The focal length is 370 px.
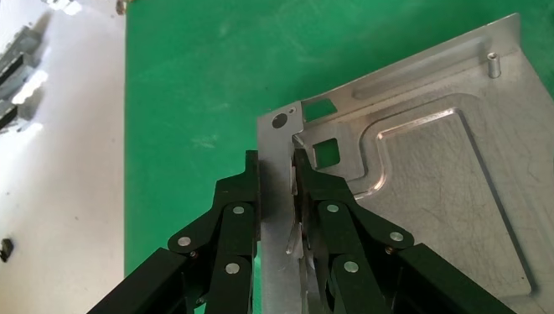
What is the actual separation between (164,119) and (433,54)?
0.518 feet

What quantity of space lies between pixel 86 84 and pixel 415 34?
41.3cm

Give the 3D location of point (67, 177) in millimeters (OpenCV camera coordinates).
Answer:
(-257, 25, 427)

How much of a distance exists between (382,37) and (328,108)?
0.146 ft

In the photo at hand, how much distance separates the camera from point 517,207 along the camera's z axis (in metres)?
0.148

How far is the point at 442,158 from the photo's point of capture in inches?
6.48

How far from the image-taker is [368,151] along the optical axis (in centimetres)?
17.9

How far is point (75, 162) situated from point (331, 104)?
36.3 centimetres

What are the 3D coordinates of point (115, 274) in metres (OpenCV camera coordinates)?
(-0.166, 0.120, 0.362)

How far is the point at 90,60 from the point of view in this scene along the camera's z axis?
45.8 centimetres

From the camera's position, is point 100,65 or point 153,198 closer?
point 153,198

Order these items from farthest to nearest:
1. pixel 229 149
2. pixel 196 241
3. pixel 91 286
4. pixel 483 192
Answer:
pixel 91 286 → pixel 229 149 → pixel 483 192 → pixel 196 241

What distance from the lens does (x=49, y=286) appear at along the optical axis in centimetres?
40.2

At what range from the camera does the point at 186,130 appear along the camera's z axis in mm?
223

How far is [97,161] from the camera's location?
40.9cm

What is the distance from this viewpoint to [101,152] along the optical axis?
1.342 ft

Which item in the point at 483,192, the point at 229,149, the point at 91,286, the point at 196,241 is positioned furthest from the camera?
the point at 91,286

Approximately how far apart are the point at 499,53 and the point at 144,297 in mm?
168

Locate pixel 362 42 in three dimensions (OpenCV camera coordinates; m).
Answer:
(0.044, -0.059, 0.191)

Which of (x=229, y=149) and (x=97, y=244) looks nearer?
(x=229, y=149)

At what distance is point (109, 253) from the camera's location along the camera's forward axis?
0.372 meters

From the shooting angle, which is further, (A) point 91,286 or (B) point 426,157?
(A) point 91,286

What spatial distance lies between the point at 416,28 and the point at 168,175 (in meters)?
0.158
